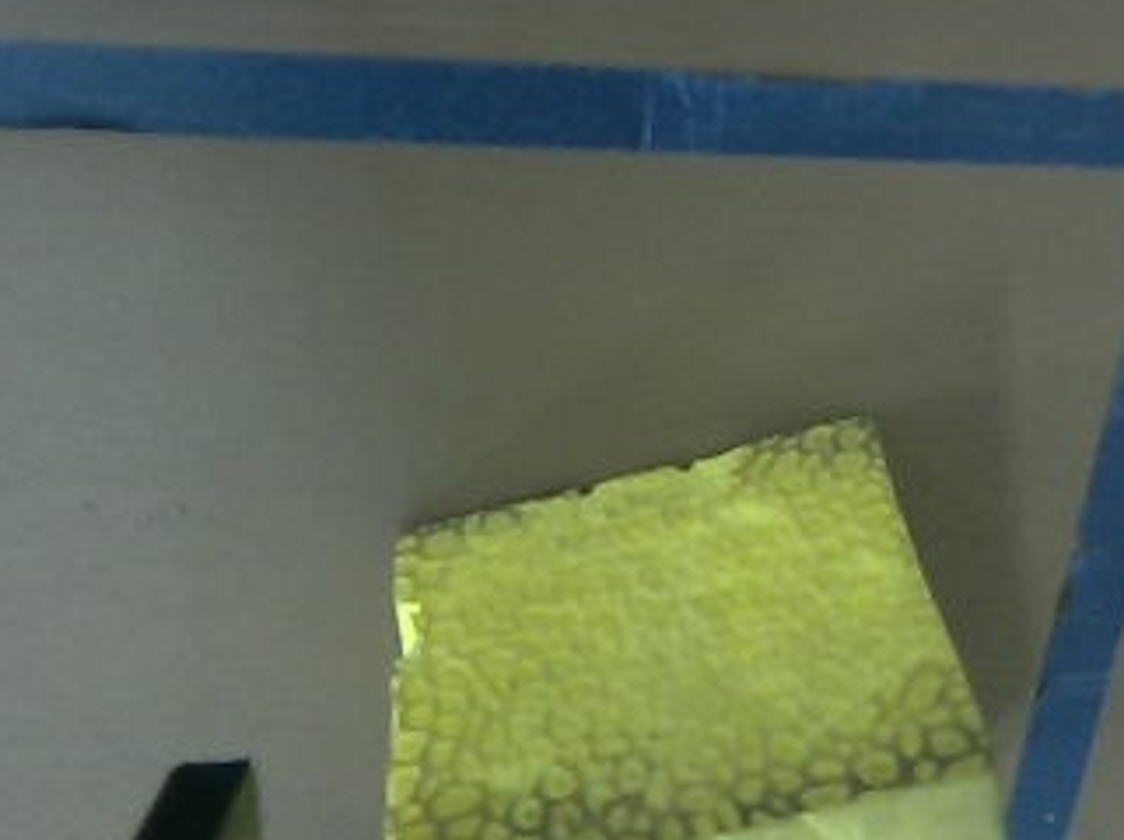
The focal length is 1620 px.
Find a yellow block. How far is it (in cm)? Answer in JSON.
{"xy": [695, 817], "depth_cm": 14.8}
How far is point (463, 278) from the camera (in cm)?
18.4
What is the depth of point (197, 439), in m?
0.190
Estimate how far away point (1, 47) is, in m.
0.167
